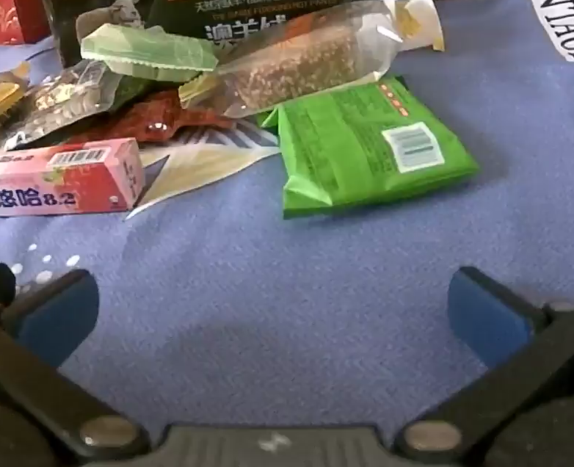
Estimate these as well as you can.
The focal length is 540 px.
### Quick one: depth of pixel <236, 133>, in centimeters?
The camera is 24.1 centimeters from pixel <236, 133>.

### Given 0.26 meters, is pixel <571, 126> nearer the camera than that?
Yes.

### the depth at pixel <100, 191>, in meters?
Close to 0.204 meters.

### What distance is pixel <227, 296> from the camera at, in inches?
The depth is 6.6 inches.

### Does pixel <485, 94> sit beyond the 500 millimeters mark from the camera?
No.

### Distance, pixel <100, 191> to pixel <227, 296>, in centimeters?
About 7.4 centimeters.

